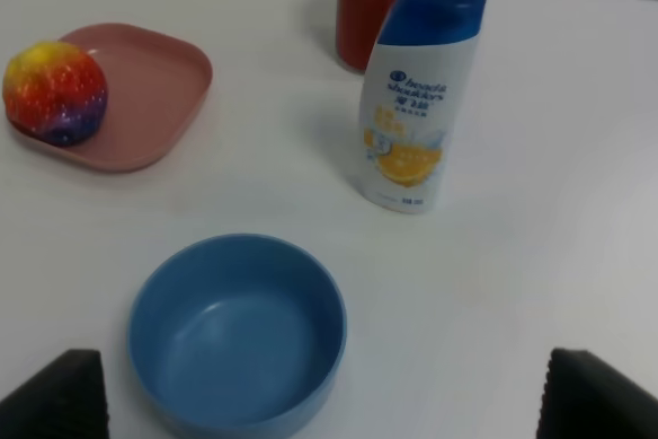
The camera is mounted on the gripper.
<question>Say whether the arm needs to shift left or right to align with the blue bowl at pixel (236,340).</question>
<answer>left</answer>
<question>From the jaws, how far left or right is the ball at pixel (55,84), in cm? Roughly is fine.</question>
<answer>left: 16</answer>
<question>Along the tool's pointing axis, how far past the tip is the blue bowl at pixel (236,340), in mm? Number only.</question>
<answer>247</answer>
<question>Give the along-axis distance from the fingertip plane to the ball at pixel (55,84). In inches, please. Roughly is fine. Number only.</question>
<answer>14</answer>
